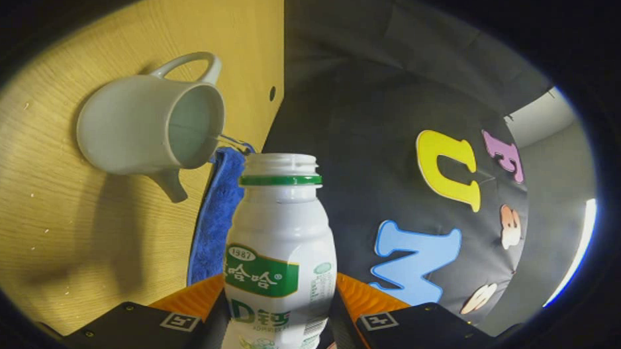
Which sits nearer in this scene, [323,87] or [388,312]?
[388,312]

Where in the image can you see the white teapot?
(149, 126)

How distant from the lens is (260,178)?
0.292 feet

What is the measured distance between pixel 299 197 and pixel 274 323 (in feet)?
0.253

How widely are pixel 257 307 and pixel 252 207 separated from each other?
0.059 meters

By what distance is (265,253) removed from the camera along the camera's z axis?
8.0 cm

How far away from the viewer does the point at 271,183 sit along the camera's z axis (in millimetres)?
88

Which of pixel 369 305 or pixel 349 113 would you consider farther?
pixel 349 113

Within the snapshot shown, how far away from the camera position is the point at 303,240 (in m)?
0.086

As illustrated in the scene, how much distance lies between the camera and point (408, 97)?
0.600 metres

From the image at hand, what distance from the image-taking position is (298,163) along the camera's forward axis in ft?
0.312

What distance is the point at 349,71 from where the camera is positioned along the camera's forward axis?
0.578 metres

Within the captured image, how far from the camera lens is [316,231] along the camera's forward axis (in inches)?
3.59

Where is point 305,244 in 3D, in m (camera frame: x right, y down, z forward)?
(-0.001, 0.035, 0.085)

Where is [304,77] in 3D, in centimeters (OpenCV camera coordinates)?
(0.2, -37.5, 59.0)

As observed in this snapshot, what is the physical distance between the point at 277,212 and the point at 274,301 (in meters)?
0.050

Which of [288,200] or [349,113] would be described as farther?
[349,113]

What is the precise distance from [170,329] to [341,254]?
1.605 feet

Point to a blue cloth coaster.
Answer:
(215, 212)
